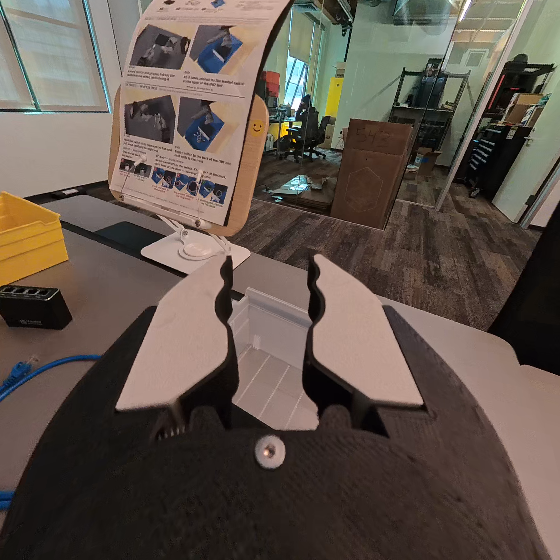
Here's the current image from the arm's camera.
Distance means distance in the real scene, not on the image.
1. Distance, pixel (529, 147) to pixel (158, 13)?
475.5 cm
2. the small black switch seen at (31, 306) or pixel (425, 313) nearer to camera
the small black switch seen at (31, 306)
3. What depth does the camera see pixel (158, 13) at?
44.6 cm
4. Of pixel (529, 147) and pixel (391, 431), which sits deeper in the scene?
pixel (529, 147)
5. Is it the case that pixel (489, 286) is closer to the camera than pixel (233, 450)?
no
6. Need depth of pixel (455, 273) from the camera.
213.3 cm
7. How far apart are the small black switch seen at (31, 306) and pixel (425, 313) in real space, point to point?
68.4 cm
